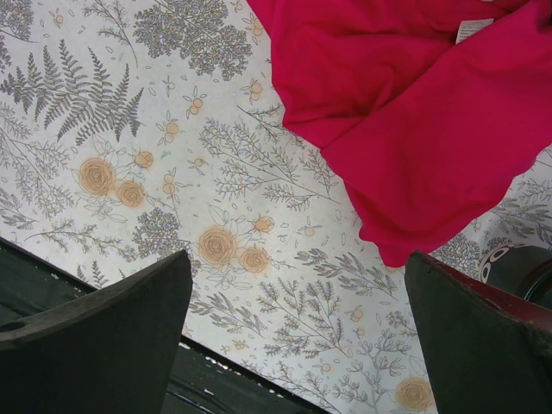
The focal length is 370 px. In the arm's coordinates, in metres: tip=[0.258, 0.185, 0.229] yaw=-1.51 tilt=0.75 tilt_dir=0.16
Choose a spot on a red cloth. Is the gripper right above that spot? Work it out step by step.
Red cloth: pixel (431, 116)
Where the gripper would land: (322, 201)
Error right in the picture ≈ 0.096 m
Error up in the picture ≈ 0.077 m
Picture right, in the arm's axes = (cos(yaw), sin(yaw)) = (cos(-1.51), sin(-1.51)) = (0.061, -0.998)
Picture up, in the arm's axes = (-sin(yaw), cos(yaw)) = (0.998, 0.061)
Move = error right × picture right + error up × picture up = 0.096 × (0.061, -0.998) + 0.077 × (0.998, 0.061) = (0.083, -0.091) m
New position = tip + move = (0.258, 0.185) + (0.083, -0.091) = (0.341, 0.094) m
Length of the move = √(0.083² + (-0.091)²) = 0.123 m
Lined up (within 0.02 m)? 0.123 ≥ 0.02, so no
